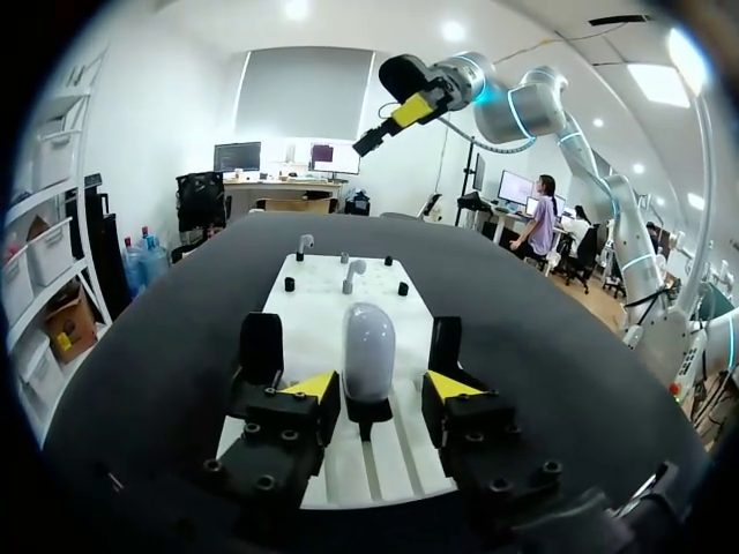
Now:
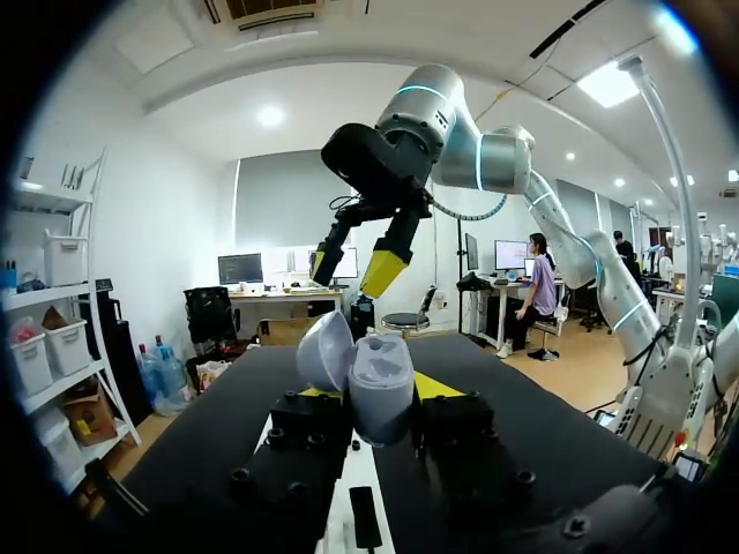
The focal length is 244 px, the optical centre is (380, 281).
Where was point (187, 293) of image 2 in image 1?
[180, 180]
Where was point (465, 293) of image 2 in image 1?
[464, 211]
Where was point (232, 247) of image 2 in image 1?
[231, 135]
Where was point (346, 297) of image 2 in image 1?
[344, 191]
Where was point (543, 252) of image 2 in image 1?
[549, 194]
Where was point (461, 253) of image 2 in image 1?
[468, 171]
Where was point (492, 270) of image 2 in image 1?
[494, 197]
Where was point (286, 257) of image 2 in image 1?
[287, 149]
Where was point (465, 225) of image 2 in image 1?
[479, 149]
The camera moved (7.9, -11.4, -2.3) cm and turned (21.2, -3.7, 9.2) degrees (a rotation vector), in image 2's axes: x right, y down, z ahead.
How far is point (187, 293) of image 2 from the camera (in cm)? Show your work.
Match in image 1: (180, 180)
Lens distortion: too large to triangulate
Depth by eye ≈ 158.1 cm
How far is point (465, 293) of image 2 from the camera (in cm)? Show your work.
Match in image 1: (464, 211)
Lens distortion: small
Corrected for the turn = (464, 211) rotated by (-21.2, 3.7, -9.2) degrees = (473, 289)
Shift in x = 473 - 465 = 8 px, too small to triangulate
Depth by eye ≈ 300.3 cm
